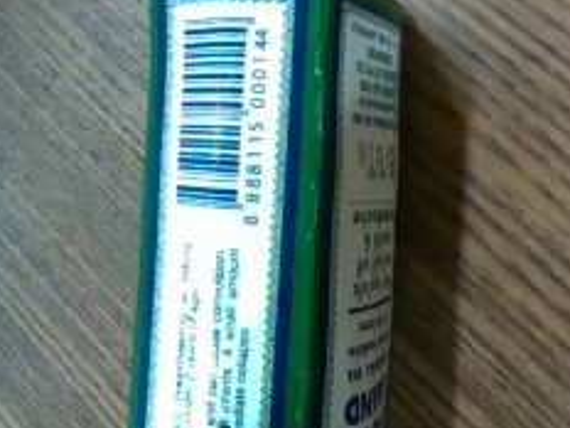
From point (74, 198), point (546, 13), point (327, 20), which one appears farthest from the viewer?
point (74, 198)

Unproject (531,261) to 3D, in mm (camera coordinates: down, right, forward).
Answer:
(7, 36, 118)

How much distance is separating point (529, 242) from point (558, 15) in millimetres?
33

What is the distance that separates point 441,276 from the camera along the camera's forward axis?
0.402 ft

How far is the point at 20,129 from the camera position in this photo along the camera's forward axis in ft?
0.49

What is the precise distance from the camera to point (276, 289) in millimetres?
91

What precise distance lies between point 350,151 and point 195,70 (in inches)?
0.83

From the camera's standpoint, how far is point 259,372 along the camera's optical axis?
91 mm

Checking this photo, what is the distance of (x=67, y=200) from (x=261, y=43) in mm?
69

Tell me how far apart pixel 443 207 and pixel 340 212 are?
0.03 m

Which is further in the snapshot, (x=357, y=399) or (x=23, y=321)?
(x=23, y=321)

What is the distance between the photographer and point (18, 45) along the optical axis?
149 millimetres

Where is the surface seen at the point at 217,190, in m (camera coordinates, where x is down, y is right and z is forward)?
(-0.003, -0.008, 0.093)

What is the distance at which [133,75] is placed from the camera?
0.14m

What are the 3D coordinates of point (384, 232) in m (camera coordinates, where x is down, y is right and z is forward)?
(0.002, 0.014, 0.112)

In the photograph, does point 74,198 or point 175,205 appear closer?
point 175,205

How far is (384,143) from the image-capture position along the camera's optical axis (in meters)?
0.11

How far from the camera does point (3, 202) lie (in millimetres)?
151

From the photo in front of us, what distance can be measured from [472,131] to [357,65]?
29 mm

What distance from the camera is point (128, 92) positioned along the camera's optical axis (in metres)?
0.14

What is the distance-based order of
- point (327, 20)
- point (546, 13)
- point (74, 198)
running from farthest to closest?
point (74, 198), point (546, 13), point (327, 20)

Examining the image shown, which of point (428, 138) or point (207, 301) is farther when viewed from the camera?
point (428, 138)

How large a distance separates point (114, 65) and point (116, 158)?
1.7 centimetres
